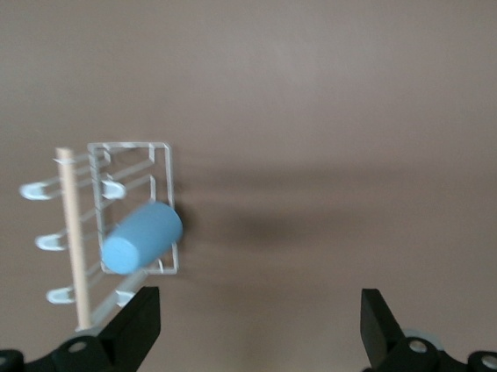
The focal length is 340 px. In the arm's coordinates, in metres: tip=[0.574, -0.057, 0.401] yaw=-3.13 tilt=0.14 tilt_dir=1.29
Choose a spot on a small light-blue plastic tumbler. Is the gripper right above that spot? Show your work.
Small light-blue plastic tumbler: at (147, 233)
Going straight down, the gripper lands at: (286, 150)
Error right in the picture ≈ -0.188 m
Error up in the picture ≈ -0.091 m
Picture right, in the arm's axes = (cos(yaw), sin(yaw)) = (cos(-3.13), sin(-3.13)) = (-1.000, -0.012)
Picture up, in the arm's axes = (-sin(yaw), cos(yaw)) = (0.012, -1.000)
Move = error right * picture right + error up * picture up = -0.188 * (-1.000, -0.012) + (-0.091) * (0.012, -1.000) = (0.187, 0.093) m
New position = tip + move = (0.574, -0.057) + (0.187, 0.093) = (0.761, 0.036) m
Distance to move = sqrt(0.187^2 + 0.093^2) = 0.209 m
Lined up (within 0.02 m)? 0.209 >= 0.02, so no
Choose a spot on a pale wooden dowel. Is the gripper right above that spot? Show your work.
Pale wooden dowel: at (65, 156)
Going straight down, the gripper lands at: (286, 150)
Error right in the picture ≈ -0.249 m
Error up in the picture ≈ 0.027 m
Picture right, in the arm's axes = (cos(yaw), sin(yaw)) = (cos(-3.13), sin(-3.13)) = (-1.000, -0.012)
Picture up, in the arm's axes = (-sin(yaw), cos(yaw)) = (0.012, -1.000)
Move = error right * picture right + error up * picture up = -0.249 * (-1.000, -0.012) + 0.027 * (0.012, -1.000) = (0.249, -0.024) m
New position = tip + move = (0.574, -0.057) + (0.249, -0.024) = (0.823, -0.081) m
Distance to move = sqrt(0.249^2 + (-0.024)^2) = 0.250 m
Lined up (within 0.02 m)? 0.250 >= 0.02, so no
